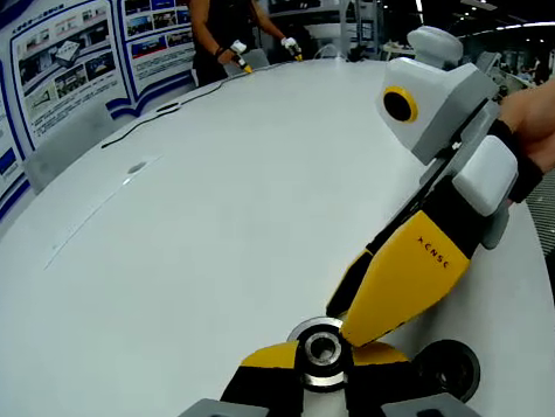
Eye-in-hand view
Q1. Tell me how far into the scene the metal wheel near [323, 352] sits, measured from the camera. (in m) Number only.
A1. 0.118

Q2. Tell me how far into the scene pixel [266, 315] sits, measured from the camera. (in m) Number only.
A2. 0.156

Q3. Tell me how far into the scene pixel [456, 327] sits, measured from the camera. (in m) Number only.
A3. 0.116

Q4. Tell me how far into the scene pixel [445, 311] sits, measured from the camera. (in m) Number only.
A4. 0.128

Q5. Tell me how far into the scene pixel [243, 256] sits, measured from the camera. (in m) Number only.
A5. 0.202

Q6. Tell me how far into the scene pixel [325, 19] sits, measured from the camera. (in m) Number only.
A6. 2.625

